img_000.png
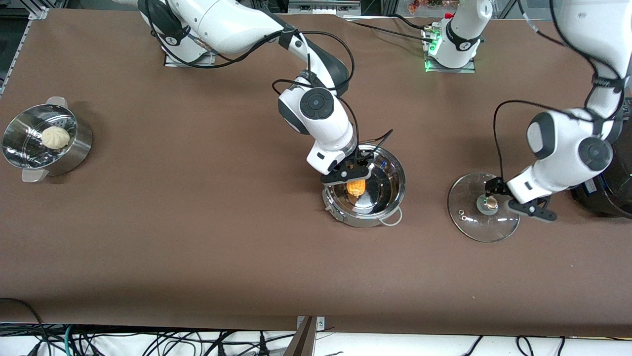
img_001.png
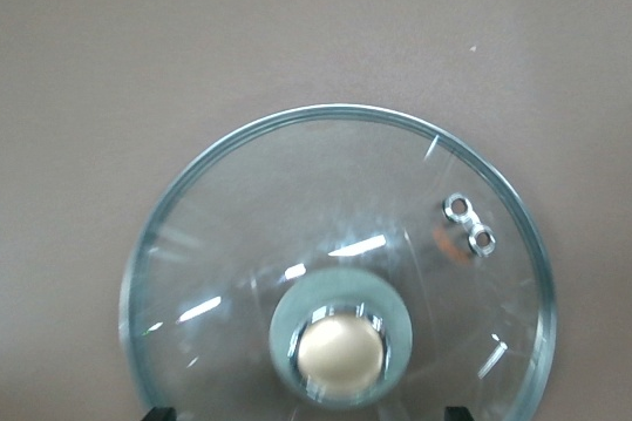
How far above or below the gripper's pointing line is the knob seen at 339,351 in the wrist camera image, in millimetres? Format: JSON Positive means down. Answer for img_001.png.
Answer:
{"down_mm": -11}
